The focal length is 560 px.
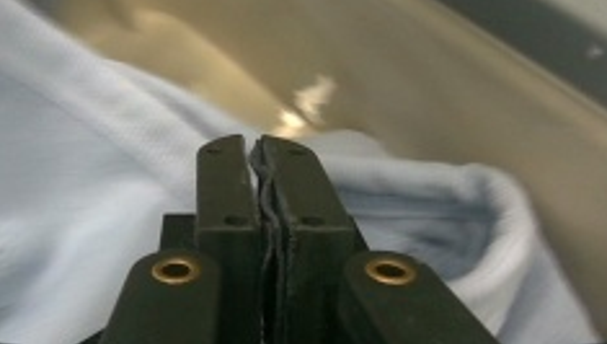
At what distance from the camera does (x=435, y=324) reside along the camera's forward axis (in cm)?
6.6

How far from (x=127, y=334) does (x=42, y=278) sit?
0.05m

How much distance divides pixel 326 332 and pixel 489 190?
3.5 cm

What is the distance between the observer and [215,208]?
84 mm

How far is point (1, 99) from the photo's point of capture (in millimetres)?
98

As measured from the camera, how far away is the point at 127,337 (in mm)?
59

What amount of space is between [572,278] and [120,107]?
0.266 ft

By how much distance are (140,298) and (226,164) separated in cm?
3.7

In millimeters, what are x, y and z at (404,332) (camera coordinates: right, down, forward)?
(11, 18, 64)

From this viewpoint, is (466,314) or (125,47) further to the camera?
(125,47)

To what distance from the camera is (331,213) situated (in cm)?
8.5

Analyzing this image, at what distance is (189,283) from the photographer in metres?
0.07

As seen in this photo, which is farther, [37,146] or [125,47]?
[125,47]

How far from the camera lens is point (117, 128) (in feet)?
0.32

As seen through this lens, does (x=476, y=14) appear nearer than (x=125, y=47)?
Yes

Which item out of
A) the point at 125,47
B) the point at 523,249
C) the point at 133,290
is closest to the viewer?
the point at 133,290

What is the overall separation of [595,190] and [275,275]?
4.7 centimetres

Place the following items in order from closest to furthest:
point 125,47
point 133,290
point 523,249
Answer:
point 133,290, point 523,249, point 125,47

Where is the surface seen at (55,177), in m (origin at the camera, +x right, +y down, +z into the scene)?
(-0.046, 0.001, 0.098)

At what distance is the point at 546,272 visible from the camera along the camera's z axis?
0.311 feet

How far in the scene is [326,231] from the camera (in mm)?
81

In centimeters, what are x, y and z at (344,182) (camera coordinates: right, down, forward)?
(0.7, 0.2, 10.2)

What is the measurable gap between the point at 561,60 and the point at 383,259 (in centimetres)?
3.4
